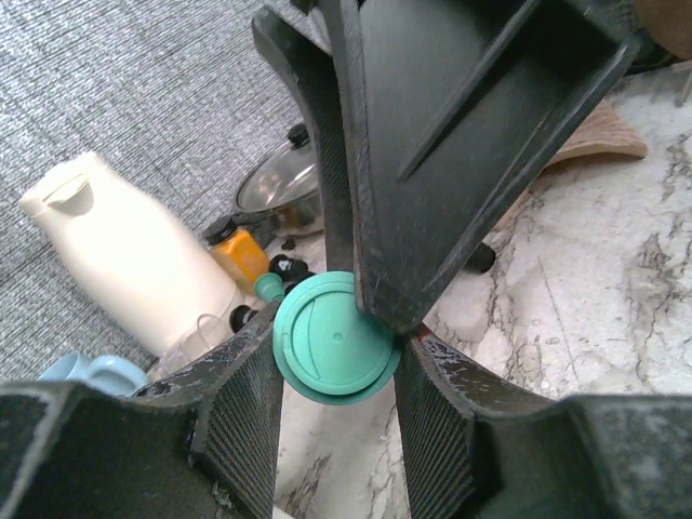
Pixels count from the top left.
I need to know which of the surface at [51, 256] and the surface at [591, 293] is farther from the camera.

The surface at [51, 256].

Report the depth value at the surface at [361, 132].

Approximately 9.6cm.

Please compute the straight-line distance between the surface at [591, 293] and the surface at [51, 256].

Approximately 59.4cm.

How long would a straight line from the surface at [180, 316] to the surface at [361, 132] be?

Approximately 43.8cm.

